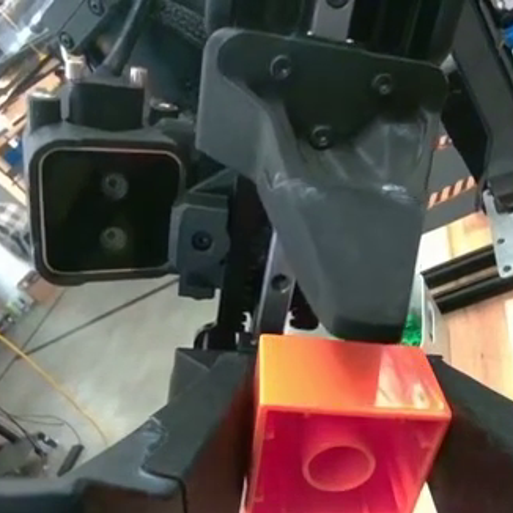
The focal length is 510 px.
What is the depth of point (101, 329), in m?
4.156
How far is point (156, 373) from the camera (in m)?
2.998
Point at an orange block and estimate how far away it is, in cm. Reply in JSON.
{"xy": [353, 408], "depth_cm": 8.1}
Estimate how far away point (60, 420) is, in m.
3.339
